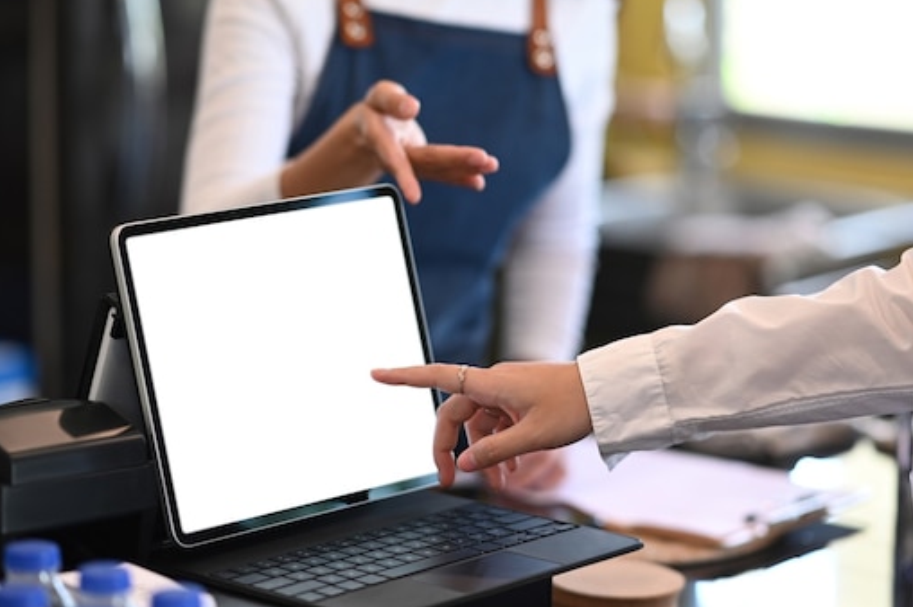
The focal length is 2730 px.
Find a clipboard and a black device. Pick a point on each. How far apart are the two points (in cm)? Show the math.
Clipboard: pixel (691, 503), depth: about 219.9 cm
Black device: pixel (310, 415), depth: about 181.4 cm
Offset across the image: about 30.0 cm
Depth offset = 219.9 - 181.4 = 38.5 cm
Total distance = sqrt(offset across the image^2 + depth offset^2) = sqrt(30.0^2 + 38.5^2) = 48.8 cm
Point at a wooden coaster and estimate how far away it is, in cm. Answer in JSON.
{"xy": [615, 602], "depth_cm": 189.3}
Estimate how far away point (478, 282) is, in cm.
257.3
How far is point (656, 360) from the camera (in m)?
1.80
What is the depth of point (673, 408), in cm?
180.4
